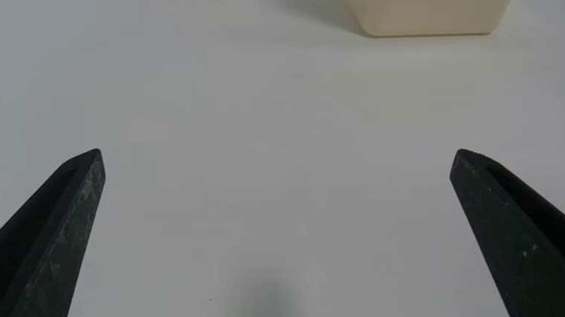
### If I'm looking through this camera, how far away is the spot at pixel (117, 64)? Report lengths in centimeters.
It's 32.8 centimeters away.

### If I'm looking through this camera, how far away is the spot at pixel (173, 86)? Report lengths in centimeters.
It's 31.3 centimeters away.

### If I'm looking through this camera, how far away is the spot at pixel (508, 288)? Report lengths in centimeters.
It's 10.3 centimeters away.

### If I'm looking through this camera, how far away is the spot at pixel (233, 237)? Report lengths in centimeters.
It's 22.6 centimeters away.

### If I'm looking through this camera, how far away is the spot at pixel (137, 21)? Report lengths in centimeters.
It's 37.5 centimeters away.

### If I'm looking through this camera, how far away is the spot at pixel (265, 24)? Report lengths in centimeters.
It's 38.3 centimeters away.

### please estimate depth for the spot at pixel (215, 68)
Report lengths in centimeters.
33.1 centimeters or so.

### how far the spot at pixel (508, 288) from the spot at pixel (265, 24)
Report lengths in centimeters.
Somewhere around 31.6 centimeters.

